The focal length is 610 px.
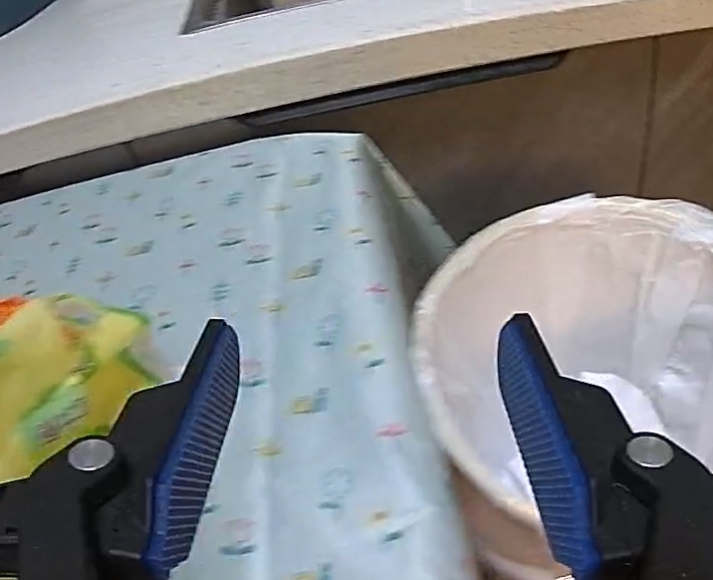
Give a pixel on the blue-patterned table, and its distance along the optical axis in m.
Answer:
[326,509], 0.275 m

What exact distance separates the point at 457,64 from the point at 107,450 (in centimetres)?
47.2

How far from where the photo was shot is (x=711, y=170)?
2.082ft

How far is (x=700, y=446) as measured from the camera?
42.3 cm

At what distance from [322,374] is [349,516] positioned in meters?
0.085

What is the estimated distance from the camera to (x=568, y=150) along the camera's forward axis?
585mm

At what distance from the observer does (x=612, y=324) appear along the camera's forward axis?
467 mm

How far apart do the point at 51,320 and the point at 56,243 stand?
0.790 feet

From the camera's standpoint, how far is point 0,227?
494 mm

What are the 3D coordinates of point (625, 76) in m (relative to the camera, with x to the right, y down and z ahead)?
(0.261, -0.198, 0.529)

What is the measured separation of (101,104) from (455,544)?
0.430 m

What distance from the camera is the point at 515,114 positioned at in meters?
0.547

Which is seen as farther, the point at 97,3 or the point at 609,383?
the point at 97,3

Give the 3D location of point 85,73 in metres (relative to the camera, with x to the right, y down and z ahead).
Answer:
(-0.266, -0.201, 0.532)

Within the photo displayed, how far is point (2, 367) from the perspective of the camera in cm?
21.9

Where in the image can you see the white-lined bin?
(624, 210)

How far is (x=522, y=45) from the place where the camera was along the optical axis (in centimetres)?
48.0

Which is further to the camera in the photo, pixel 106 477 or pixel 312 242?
pixel 312 242

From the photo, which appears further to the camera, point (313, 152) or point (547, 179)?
point (547, 179)
